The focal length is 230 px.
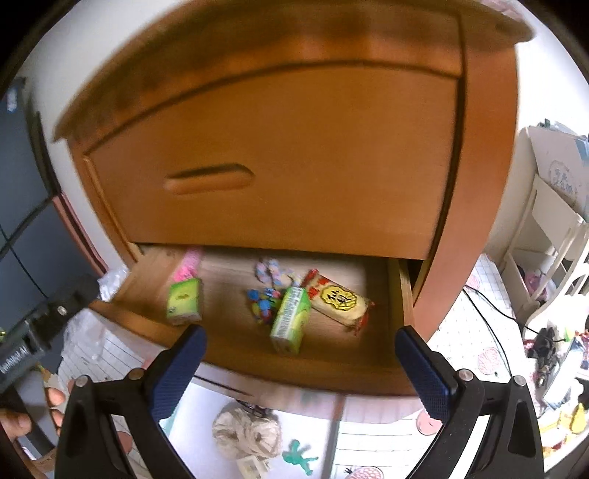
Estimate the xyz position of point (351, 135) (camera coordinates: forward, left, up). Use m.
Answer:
(0.124, -0.033, 0.077)

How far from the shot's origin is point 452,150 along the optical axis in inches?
4.26

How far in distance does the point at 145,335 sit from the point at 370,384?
174 mm

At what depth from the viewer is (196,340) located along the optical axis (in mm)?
93

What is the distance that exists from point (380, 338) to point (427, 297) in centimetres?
6.9

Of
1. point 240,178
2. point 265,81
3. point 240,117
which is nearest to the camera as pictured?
point 265,81

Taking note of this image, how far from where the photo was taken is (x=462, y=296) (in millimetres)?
431

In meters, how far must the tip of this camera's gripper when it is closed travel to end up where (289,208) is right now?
0.088

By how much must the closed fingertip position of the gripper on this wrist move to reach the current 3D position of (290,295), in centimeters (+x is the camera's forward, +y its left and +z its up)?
(10.3, 0.9, -0.3)

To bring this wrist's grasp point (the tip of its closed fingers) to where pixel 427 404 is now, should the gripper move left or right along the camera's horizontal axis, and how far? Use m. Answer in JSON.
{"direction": "right", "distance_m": 0.051}

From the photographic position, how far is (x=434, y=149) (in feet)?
0.371

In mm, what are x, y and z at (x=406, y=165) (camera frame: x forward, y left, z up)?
(127, -71, 61)

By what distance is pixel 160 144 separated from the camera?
6.00 inches

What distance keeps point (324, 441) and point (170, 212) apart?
1.288ft

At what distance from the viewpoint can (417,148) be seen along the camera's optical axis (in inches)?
4.60

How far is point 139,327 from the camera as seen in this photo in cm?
15.6

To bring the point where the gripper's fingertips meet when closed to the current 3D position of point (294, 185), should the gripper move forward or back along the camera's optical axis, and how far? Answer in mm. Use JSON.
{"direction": "forward", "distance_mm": 30}

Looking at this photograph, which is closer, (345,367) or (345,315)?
(345,367)

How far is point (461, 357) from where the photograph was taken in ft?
1.083

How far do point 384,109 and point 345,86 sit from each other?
0.089 ft

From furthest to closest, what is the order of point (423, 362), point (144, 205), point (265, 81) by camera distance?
point (144, 205) → point (265, 81) → point (423, 362)

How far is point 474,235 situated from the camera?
5.44 inches

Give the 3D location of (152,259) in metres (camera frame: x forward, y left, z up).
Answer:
(0.302, 0.228, -0.002)

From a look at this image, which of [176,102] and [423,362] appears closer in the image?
[423,362]

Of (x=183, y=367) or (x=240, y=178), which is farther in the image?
(x=240, y=178)

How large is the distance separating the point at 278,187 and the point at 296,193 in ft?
0.046

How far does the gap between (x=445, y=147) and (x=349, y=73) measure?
0.075 m
